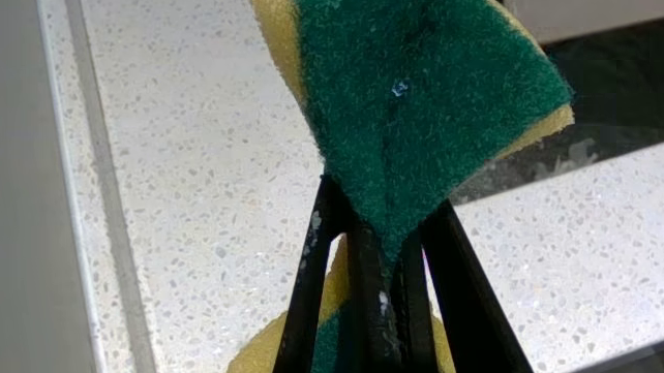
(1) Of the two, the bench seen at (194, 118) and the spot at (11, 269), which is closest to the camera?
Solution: the spot at (11, 269)
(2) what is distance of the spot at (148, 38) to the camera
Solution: 41.7 cm
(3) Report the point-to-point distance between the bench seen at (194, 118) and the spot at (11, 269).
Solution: 15.1 cm
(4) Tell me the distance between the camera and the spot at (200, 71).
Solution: 40.3 cm
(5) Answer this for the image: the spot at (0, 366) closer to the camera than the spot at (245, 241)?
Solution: yes
